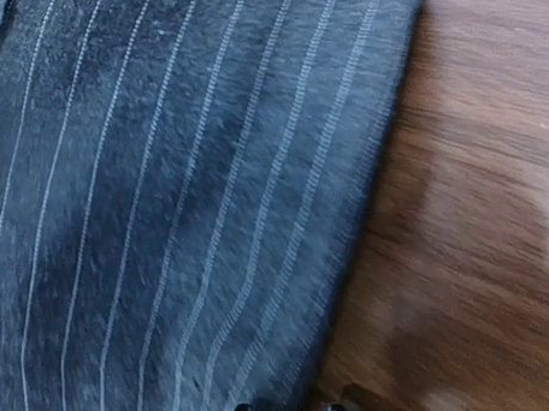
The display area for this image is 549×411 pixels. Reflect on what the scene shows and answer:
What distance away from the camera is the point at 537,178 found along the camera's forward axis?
83 millimetres

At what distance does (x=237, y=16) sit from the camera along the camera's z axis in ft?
0.352

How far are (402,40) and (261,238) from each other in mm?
67

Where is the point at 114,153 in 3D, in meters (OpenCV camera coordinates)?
(-0.044, -0.015, 0.107)

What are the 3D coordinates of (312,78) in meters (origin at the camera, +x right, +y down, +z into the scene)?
(0.010, -0.035, 0.107)

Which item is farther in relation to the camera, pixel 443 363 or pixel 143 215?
pixel 143 215

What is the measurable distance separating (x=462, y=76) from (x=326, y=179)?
47mm

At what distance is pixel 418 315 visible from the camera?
0.096m

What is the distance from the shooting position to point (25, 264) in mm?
107

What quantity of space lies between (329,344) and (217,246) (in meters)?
0.042

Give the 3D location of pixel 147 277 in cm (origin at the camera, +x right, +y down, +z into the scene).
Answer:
(-3.6, 2.0, 11.2)

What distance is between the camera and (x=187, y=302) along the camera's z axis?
4.42 inches

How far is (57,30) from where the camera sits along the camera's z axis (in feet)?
0.342

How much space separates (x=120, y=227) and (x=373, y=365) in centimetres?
7.9

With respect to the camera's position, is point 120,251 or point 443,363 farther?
point 120,251

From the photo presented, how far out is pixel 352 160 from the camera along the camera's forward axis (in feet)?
0.342

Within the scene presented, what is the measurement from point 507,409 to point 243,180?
0.297 ft

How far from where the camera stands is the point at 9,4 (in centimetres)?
10.2

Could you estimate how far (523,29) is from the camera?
88mm
